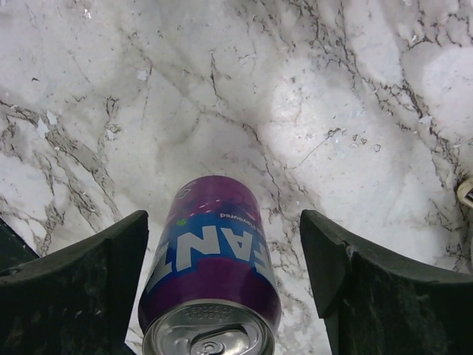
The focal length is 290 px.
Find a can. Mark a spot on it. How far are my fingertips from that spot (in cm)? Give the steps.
Where the fingertips would meet: pixel (224, 214), depth ≈ 14.9 cm
Can: pixel (209, 301), depth ≈ 11.0 cm
Forward = object depth − fingertip depth = 11.0 − 14.9 = -3.9 cm
Right of the fingertips ≈ -0.4 cm
Down from the fingertips ≈ 2.8 cm
Total distance = √(forward² + right² + down²) = √((-3.9)² + (-0.4)² + 2.8²) = 4.8 cm
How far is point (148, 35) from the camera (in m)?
0.17
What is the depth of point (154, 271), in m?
0.13
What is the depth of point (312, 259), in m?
0.13
